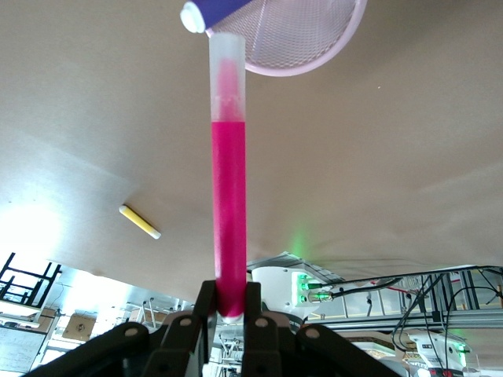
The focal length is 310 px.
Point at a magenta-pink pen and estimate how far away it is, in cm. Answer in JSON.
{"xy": [225, 46], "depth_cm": 12.2}
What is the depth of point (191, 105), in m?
0.355
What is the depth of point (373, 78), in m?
0.294
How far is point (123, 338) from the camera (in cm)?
10.5
